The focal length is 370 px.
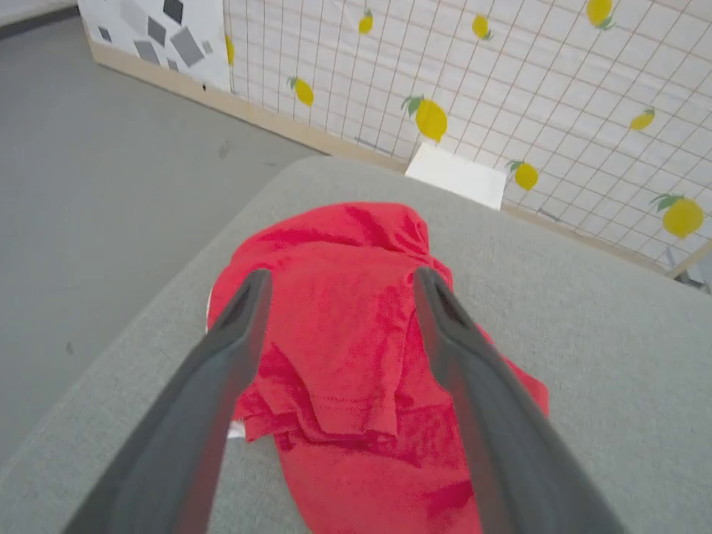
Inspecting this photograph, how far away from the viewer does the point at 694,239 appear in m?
0.824

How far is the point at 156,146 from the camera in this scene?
929 mm

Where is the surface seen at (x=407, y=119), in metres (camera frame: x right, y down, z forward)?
(0.123, -0.357, 0.871)

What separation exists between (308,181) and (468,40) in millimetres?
544

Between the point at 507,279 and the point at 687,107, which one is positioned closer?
the point at 507,279

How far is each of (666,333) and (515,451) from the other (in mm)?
379

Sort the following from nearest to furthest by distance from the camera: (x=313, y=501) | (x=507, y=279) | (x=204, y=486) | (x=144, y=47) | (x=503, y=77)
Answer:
(x=204, y=486) < (x=313, y=501) < (x=507, y=279) < (x=503, y=77) < (x=144, y=47)

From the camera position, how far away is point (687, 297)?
0.387 meters

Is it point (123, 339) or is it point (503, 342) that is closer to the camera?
point (123, 339)

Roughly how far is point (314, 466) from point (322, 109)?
899mm

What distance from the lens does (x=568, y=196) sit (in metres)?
0.863

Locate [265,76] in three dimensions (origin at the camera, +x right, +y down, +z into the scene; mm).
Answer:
(-238, -504, 918)

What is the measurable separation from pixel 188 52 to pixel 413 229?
1.001m

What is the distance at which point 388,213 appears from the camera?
0.302m

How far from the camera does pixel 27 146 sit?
2.756ft

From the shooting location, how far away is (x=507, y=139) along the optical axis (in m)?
0.822

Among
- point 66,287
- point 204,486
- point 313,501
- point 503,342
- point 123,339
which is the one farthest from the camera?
point 66,287

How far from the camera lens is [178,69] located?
0.996m

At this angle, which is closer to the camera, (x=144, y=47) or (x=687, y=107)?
(x=687, y=107)

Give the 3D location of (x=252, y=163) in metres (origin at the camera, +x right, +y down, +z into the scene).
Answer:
(-0.283, -0.284, 0.958)

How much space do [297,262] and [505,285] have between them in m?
0.195

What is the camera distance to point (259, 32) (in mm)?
841

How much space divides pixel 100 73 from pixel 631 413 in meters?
1.535
